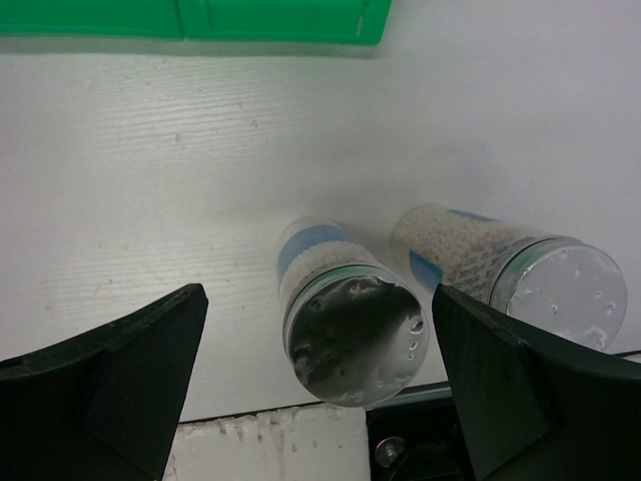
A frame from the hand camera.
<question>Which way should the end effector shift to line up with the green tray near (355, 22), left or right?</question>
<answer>right</answer>
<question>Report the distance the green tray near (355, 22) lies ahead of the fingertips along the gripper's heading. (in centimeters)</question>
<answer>16.9</answer>
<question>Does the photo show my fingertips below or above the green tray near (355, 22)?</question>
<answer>below</answer>
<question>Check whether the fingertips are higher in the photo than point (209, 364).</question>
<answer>yes</answer>
